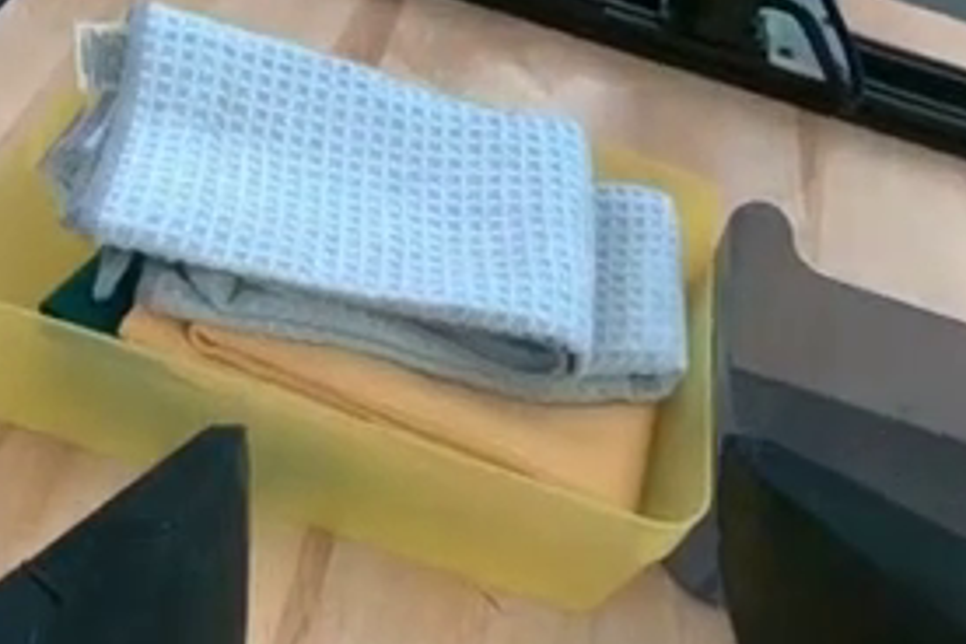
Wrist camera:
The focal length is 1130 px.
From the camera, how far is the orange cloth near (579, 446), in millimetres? 388 mm
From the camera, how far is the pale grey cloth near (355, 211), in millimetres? 396 mm
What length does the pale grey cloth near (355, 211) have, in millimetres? 223 mm
